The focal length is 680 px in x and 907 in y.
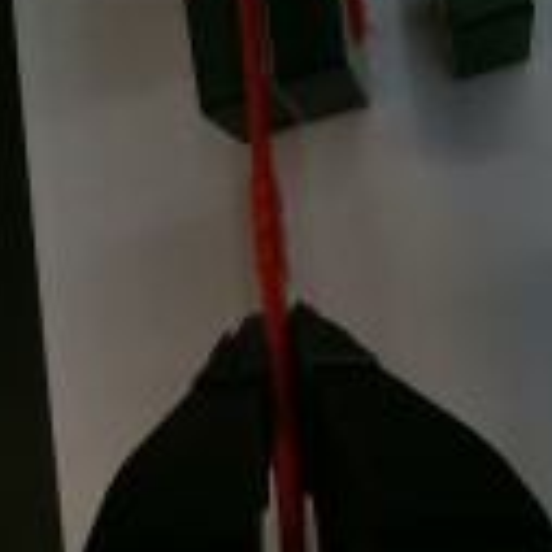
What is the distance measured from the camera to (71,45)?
9.91 inches

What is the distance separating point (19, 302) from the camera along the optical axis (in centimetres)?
25.6

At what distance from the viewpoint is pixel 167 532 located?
0.245 ft

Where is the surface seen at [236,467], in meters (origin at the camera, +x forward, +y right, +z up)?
(0.087, -0.005, -0.018)

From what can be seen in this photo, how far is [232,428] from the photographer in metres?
0.096

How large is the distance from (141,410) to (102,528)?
6.56 inches

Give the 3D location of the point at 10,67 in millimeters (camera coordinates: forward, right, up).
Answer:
(260, -103, 61)

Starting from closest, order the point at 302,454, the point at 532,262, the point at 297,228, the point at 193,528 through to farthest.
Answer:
1. the point at 193,528
2. the point at 302,454
3. the point at 532,262
4. the point at 297,228

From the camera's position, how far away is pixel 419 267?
0.210 meters

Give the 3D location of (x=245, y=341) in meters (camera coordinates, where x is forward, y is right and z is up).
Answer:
(0.124, -0.006, -0.009)

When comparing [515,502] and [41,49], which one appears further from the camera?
[41,49]

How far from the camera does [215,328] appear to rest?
23.1 cm

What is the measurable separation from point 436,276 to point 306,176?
4.8cm

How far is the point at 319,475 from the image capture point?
10.4 centimetres

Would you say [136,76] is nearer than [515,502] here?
No

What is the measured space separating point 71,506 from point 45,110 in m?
0.112

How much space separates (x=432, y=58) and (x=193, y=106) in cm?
8.1

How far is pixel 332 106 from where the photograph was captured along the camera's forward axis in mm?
211

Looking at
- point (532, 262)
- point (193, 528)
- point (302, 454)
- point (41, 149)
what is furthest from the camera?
point (41, 149)

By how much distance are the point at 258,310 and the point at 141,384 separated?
0.158ft

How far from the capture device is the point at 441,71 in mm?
210

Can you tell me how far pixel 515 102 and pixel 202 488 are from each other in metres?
0.156

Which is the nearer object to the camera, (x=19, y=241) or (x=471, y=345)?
(x=471, y=345)
